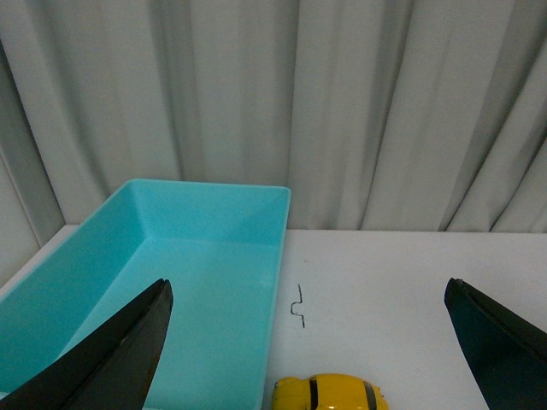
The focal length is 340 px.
Q: If the gripper closed right now aiming at the yellow beetle toy, on which side of the gripper, from the camera's view, would the yellow beetle toy be left behind, left or right?
a. left
b. right
A: b.
Q: As the wrist camera sees it, which direction, right or left, brings the gripper toward contact with the yellow beetle toy?
a. right
b. left
A: a.
